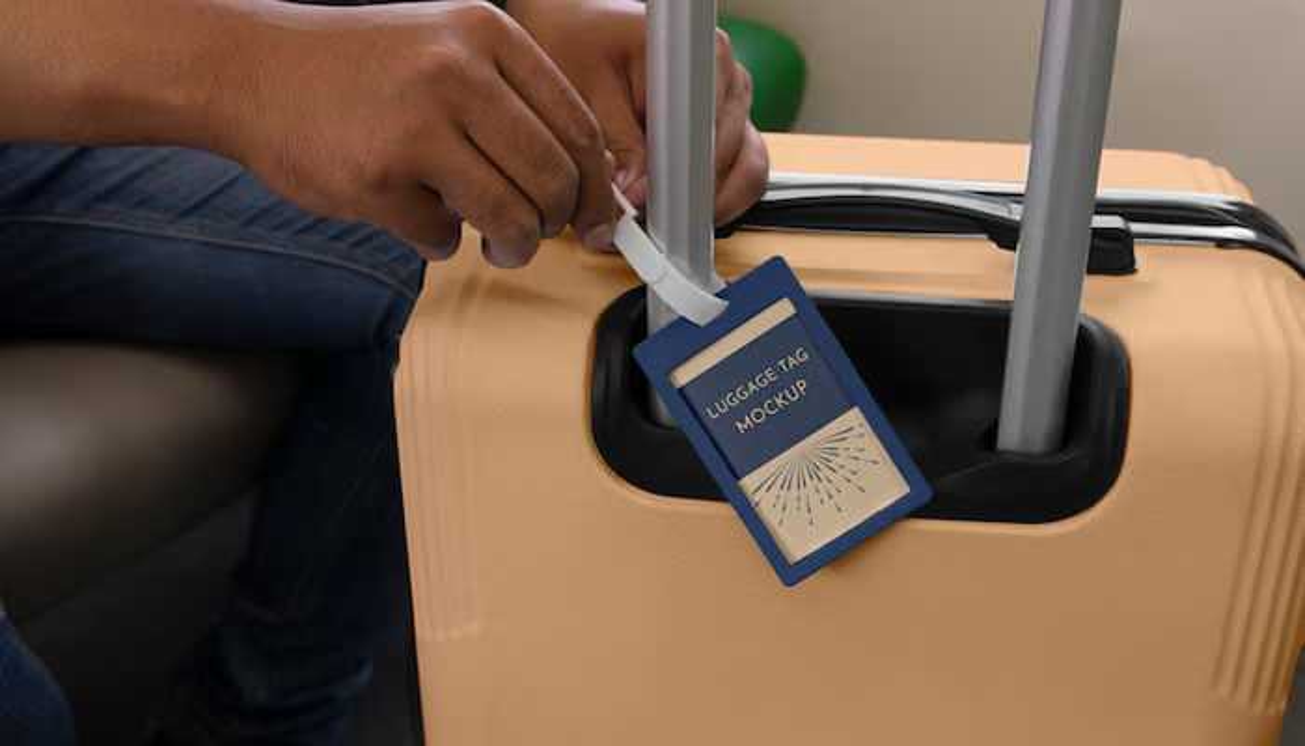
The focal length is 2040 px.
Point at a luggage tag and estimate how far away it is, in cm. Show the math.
Location: (772, 411)
Edge pixels: (619, 194), (865, 538)
Size in the image = √((865 − 619)² + (538 − 194)²) = 423 px
Physical size ≈ 10.5 cm
Depth = focal length × physical size ÷ size in the image = 2040 × 10.5 ÷ 423 = 50.6 cm
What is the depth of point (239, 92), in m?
0.503
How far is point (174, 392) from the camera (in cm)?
67.5
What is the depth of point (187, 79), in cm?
50.8
